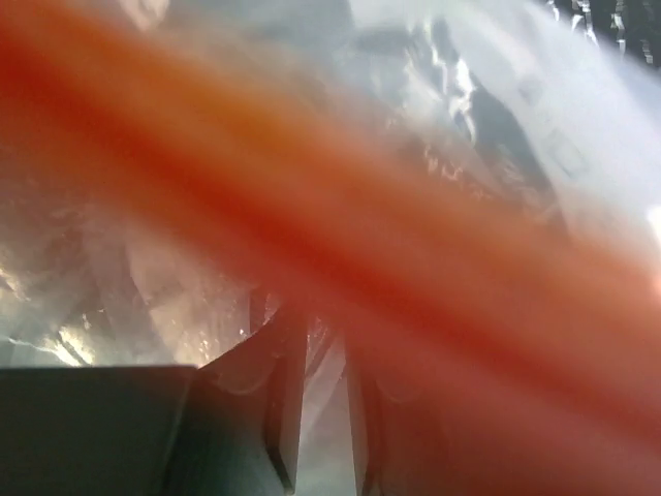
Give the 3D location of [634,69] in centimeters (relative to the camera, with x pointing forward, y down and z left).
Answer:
(34.7, -15.8, -26.3)

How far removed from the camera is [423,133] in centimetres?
25.7

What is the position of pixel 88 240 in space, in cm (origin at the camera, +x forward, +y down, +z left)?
(17.9, -0.5, 10.9)

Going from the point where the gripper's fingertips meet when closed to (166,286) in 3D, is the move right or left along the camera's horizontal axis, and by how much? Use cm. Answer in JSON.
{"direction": "left", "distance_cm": 7.9}

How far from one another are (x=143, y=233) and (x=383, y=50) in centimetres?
16.3

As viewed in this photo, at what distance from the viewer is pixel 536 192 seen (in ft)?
1.07

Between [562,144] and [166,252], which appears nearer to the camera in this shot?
[166,252]

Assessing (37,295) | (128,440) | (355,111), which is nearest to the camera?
(128,440)

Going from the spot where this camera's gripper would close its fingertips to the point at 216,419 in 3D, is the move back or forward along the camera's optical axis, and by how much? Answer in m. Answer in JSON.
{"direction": "back", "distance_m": 0.108}

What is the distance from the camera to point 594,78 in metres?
0.32

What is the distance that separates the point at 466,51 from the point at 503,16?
38 millimetres

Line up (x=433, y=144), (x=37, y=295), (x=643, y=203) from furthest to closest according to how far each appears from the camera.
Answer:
(x=643, y=203) → (x=433, y=144) → (x=37, y=295)

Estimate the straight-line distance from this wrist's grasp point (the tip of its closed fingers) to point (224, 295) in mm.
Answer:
77

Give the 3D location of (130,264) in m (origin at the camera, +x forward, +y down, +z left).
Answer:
(0.188, 0.006, 0.095)

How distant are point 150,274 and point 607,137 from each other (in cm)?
38.5

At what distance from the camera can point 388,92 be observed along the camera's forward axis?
0.24m

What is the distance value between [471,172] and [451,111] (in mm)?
47

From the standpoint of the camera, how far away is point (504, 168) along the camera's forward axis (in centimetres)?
30.1

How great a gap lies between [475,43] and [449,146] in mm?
66

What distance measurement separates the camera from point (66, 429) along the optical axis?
31 mm

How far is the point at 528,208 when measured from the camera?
1.058 feet

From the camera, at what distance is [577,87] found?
0.32 m

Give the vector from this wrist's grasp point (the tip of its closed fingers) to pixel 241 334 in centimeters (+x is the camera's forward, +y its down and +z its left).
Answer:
(6.4, 2.4, 4.6)

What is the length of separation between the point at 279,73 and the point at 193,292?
0.12 meters

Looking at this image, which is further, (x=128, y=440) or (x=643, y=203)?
(x=643, y=203)

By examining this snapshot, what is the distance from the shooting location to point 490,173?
0.29 m

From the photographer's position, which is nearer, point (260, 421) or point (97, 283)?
point (260, 421)
